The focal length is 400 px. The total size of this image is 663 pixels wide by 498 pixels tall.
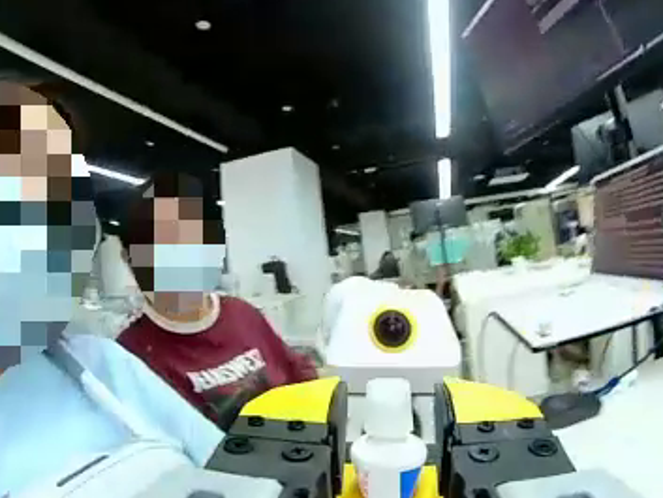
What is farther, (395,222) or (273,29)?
(395,222)

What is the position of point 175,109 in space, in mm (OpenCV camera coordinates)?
(-1573, -1301, 3520)

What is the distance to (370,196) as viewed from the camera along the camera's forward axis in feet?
18.313

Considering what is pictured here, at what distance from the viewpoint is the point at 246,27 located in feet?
8.361

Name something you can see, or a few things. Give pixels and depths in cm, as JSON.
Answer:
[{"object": "white cap", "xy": [387, 410], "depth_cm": 11.3}]

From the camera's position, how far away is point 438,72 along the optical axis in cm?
306.1

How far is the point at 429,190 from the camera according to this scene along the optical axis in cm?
558.9

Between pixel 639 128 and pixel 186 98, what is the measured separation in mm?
3559

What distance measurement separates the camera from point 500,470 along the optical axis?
62 millimetres

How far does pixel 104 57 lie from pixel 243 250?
2675 millimetres

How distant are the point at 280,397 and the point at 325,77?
3.641 metres

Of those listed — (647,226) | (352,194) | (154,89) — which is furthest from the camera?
(352,194)

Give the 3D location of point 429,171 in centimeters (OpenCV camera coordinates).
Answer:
(140.5, -111.1, 553.6)

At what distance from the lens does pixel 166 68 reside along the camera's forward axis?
2.848 metres

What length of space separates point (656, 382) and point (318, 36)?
3.047 meters

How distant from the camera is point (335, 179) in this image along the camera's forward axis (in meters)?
5.490

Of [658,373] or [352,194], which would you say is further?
[352,194]

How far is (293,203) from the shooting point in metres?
4.528
